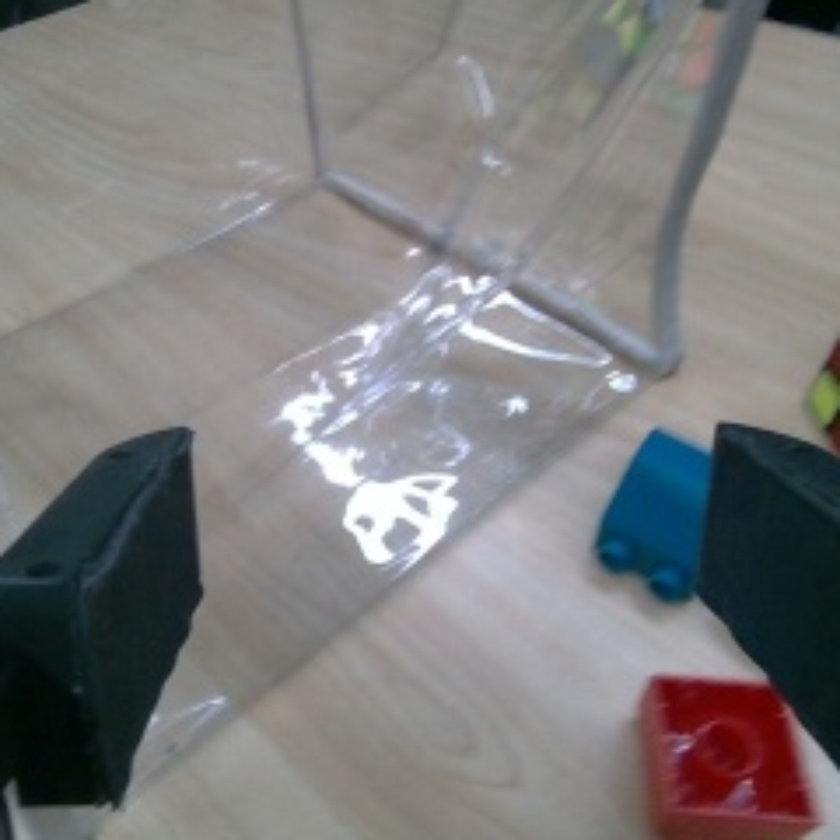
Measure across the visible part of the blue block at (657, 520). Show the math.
Actual size ~ 3.8 cm
Edge pixels: (643, 571), (679, 443)
Size in the image = sqrt((679 - 643)**2 + (571 - 443)**2) = 133 px
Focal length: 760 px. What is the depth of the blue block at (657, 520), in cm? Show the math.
Distance from the camera = focal length * actual size / size in the image = 760 * 3.8 / 133 = 21.7 cm
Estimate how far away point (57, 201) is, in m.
0.381
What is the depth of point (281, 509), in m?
0.247
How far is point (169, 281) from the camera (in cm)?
33.1
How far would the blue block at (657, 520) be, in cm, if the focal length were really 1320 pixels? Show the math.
Distance from the camera = focal length * actual size / size in the image = 1320 * 3.8 / 133 = 37.7 cm
